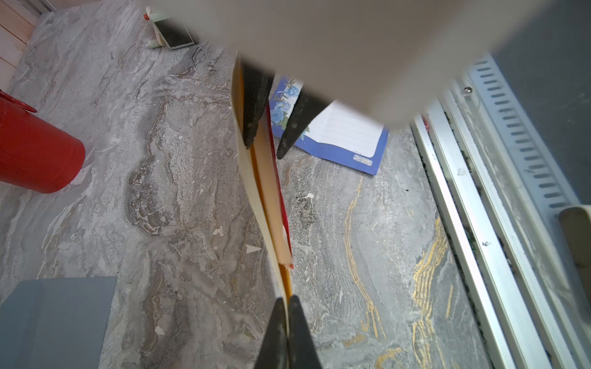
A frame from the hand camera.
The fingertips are 14.0 cm off the tabletop.
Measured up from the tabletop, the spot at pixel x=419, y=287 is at 0.0 cm.
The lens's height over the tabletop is 24.6 cm.
